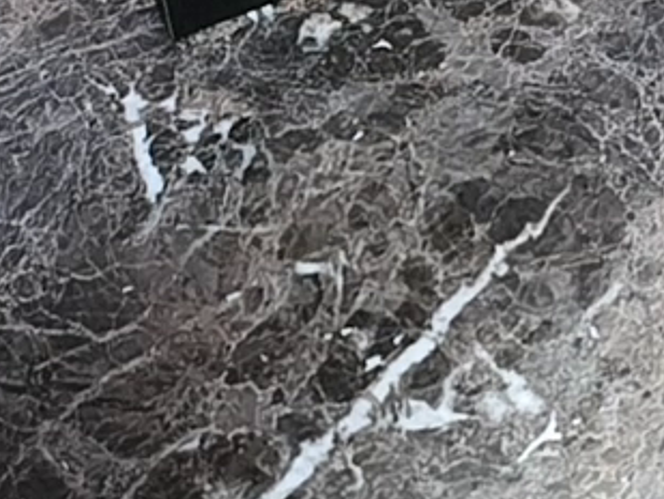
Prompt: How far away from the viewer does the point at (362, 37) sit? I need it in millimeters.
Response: 243

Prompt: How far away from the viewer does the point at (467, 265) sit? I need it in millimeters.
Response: 223

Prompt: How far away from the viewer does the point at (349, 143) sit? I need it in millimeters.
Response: 232

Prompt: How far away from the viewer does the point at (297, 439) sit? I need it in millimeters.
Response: 206

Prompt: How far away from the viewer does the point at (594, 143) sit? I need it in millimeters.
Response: 239

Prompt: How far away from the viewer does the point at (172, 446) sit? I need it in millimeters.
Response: 203

